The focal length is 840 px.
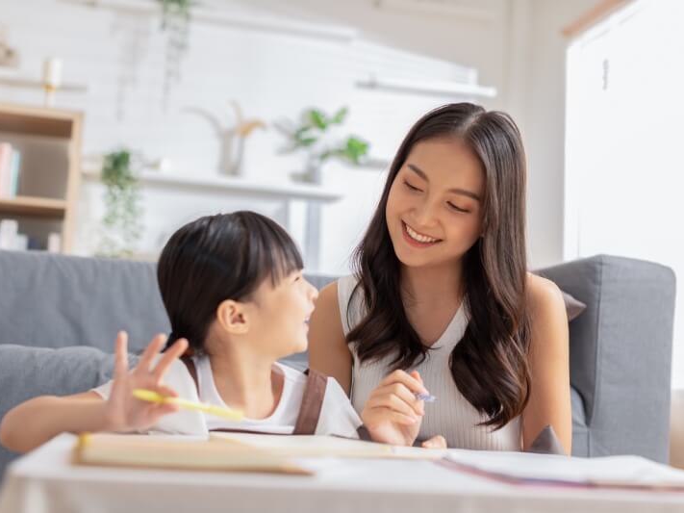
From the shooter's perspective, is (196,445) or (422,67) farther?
(422,67)

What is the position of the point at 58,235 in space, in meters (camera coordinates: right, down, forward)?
(-1.36, -0.10, 4.05)

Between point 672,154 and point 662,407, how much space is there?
191 cm

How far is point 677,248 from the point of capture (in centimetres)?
347

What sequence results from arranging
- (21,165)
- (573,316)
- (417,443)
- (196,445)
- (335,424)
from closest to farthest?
(196,445) < (335,424) < (417,443) < (573,316) < (21,165)

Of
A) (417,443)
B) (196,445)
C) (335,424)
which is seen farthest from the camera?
(417,443)

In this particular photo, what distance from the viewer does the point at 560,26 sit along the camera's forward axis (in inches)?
183

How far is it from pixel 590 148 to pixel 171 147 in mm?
2201

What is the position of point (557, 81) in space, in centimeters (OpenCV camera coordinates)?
(118, -95, 459)

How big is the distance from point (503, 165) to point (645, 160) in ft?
8.50

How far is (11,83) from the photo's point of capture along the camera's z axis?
4.40 meters

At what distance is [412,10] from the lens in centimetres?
495

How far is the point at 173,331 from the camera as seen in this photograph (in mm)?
1042

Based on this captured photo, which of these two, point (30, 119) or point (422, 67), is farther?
point (422, 67)

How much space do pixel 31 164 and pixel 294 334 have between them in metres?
3.73

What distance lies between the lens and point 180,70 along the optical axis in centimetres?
460

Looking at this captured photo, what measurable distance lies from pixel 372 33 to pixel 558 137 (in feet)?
4.08

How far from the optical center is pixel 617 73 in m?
4.12

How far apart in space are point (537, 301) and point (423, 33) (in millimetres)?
3745

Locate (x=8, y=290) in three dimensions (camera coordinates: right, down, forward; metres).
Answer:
(-0.79, 0.08, 2.01)

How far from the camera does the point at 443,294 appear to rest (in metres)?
1.54

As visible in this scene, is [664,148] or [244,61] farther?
[244,61]

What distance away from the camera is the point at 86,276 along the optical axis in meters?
2.08
